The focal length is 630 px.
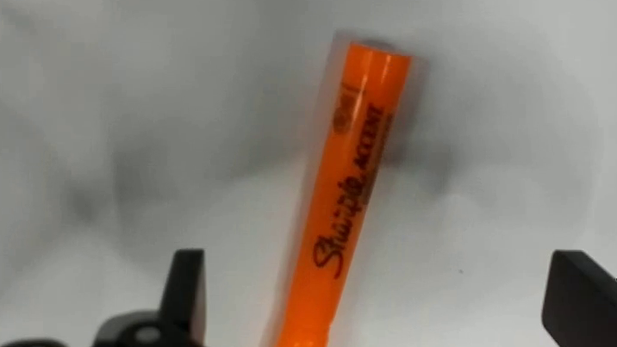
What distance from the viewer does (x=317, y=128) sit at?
0.664ft

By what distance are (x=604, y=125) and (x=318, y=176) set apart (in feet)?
0.311

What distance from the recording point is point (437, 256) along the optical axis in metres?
0.223

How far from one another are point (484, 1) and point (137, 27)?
103 mm

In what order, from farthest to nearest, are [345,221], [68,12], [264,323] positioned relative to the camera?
[264,323], [345,221], [68,12]

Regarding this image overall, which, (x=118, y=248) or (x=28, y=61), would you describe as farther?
(x=118, y=248)

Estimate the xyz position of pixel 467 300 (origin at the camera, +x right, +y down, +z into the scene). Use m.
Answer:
(0.057, 0.046, 0.230)

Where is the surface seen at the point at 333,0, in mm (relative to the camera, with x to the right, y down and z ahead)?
(7, -51, 190)

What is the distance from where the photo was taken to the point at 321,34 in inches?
7.60

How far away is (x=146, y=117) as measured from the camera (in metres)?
0.193

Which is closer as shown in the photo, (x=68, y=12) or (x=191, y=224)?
(x=68, y=12)

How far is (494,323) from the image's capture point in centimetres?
23.4

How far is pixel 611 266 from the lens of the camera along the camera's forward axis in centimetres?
23.3

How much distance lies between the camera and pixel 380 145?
0.639ft

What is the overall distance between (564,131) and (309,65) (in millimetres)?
87

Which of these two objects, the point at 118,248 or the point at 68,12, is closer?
the point at 68,12

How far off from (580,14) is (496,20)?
0.026m

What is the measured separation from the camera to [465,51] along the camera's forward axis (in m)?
0.201

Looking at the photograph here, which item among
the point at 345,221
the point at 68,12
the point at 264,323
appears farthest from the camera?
the point at 264,323

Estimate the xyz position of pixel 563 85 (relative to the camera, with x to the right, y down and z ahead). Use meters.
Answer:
(0.080, -0.027, 0.209)

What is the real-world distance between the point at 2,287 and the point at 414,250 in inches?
5.56

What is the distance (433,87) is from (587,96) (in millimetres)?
50

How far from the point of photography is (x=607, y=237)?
22.9 cm
